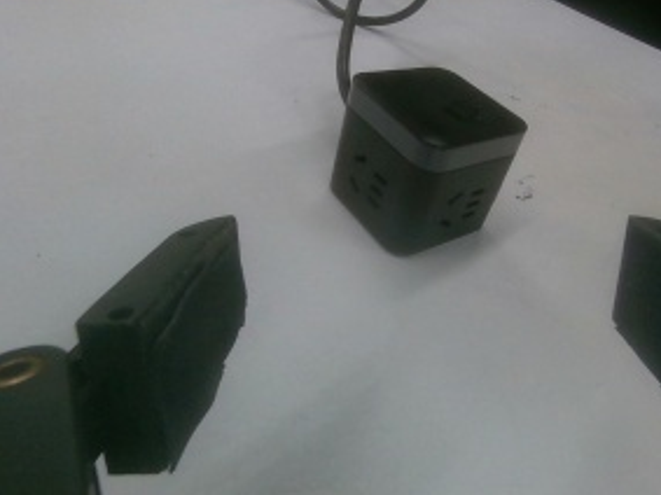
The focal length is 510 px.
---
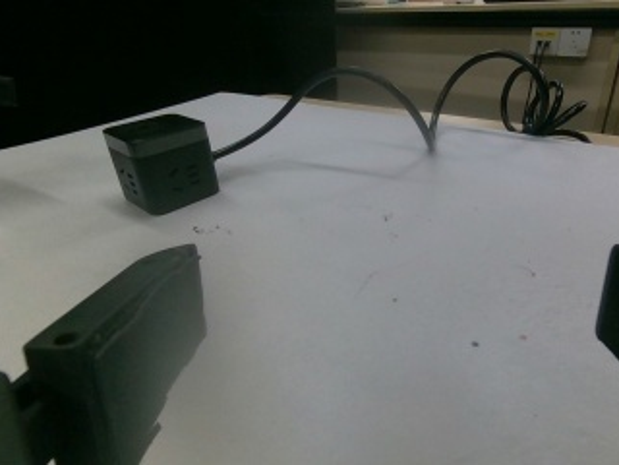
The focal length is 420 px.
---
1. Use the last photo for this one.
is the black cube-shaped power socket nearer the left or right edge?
left
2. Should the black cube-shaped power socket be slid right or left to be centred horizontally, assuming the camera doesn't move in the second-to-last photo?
left
